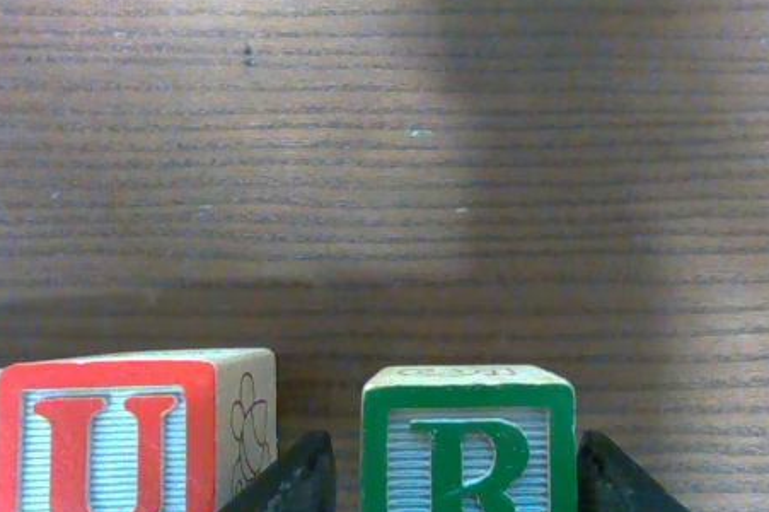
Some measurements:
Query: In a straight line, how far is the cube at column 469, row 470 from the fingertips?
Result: About 2.0 cm
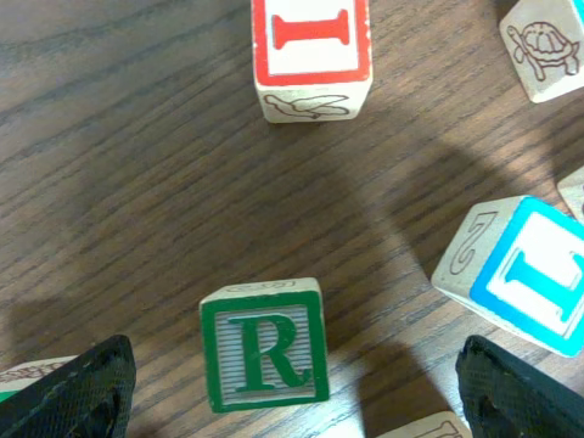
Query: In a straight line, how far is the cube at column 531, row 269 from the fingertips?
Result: About 6.2 cm
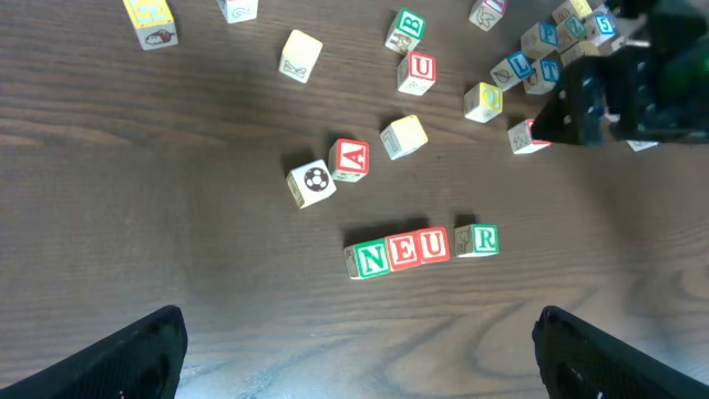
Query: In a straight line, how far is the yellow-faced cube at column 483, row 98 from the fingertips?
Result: About 35.0 cm
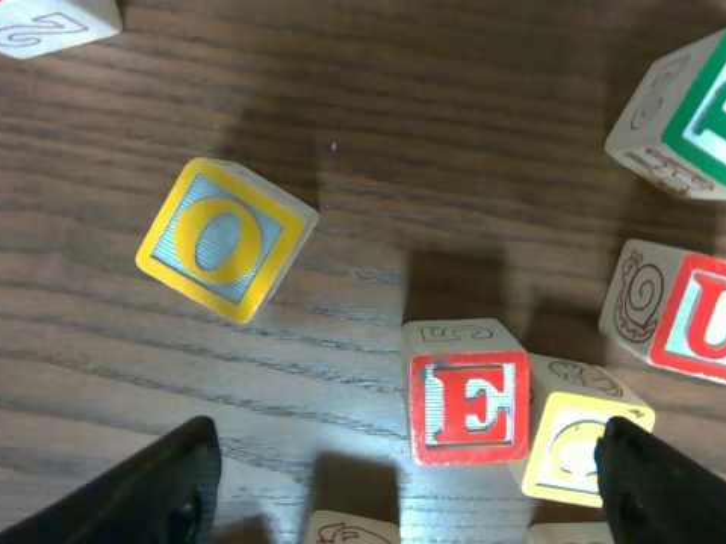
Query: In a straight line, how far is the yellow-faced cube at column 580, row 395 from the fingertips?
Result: About 5.3 cm
